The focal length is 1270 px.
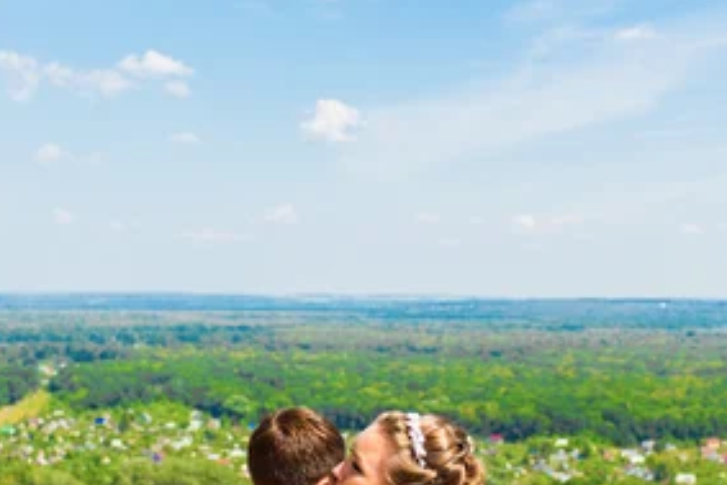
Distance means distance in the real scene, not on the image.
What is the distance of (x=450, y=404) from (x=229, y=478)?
1888 cm

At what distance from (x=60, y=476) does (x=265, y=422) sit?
35.6 metres

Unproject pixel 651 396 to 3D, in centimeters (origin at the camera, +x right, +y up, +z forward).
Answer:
(1325, -711, 5827)

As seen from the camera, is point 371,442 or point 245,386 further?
point 245,386

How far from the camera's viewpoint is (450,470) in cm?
188

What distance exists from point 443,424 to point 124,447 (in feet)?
148

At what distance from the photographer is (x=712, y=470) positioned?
39.8 meters

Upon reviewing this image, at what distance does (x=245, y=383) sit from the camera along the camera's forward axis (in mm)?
61200

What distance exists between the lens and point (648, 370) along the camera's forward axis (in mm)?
72000

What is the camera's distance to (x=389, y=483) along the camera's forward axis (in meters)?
1.85

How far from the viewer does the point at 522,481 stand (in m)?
36.3

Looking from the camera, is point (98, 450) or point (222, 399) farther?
point (222, 399)

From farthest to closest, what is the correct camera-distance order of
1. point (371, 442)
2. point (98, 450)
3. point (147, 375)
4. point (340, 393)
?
point (147, 375), point (340, 393), point (98, 450), point (371, 442)

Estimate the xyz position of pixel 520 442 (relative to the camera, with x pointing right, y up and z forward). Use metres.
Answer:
(5.94, -7.61, 47.87)

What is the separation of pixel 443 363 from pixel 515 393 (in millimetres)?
17085

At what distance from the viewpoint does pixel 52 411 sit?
185 ft

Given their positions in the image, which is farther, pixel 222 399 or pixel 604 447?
pixel 222 399

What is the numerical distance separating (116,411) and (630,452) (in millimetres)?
22955

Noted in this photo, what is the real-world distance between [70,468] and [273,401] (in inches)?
635

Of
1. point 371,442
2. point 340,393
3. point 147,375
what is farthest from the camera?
point 147,375

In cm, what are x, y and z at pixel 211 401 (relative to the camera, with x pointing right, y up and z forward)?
(-679, -715, 5674)

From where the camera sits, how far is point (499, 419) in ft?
167

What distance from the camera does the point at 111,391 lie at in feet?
201
